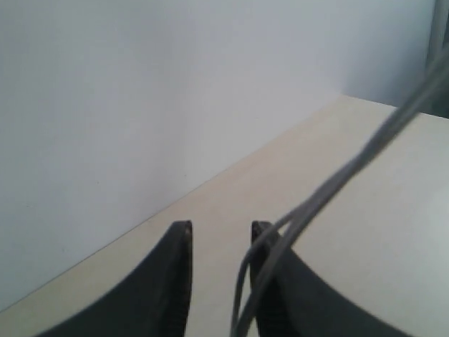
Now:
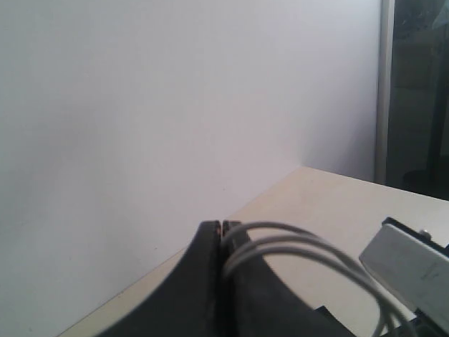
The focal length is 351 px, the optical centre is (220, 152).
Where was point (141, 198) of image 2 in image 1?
[170, 125]
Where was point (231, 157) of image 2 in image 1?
[267, 82]
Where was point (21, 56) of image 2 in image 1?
out of view
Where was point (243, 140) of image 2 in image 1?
[280, 63]
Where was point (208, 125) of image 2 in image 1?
[242, 44]
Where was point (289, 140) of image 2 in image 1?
[331, 64]
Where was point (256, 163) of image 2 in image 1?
[293, 90]
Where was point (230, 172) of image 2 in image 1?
[265, 99]
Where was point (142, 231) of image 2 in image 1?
[172, 160]
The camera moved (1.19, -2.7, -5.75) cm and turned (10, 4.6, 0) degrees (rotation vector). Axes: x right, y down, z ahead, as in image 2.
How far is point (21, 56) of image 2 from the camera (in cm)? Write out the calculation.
In image 1: out of view, so can't triangulate
Depth ≈ 46.2 cm
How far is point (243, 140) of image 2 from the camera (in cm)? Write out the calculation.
In image 1: (280, 63)
Lens distortion: small
Without the rotation = (280, 63) rotated by (-10, -4.6, 0) degrees = (250, 127)
Shift in y = 127 − 140 = -13 px
Pixels from centre = 127 − 152 = -25 px
Depth = (focal length × move down − pixels from centre × move ahead) ÷ shift = (351 × (-2.7) − (-25) × (-5.75)) ÷ (-13) = (-947.7 − 143.75) ÷ (-13) = -1091.45 ÷ (-13) = 84.0 cm
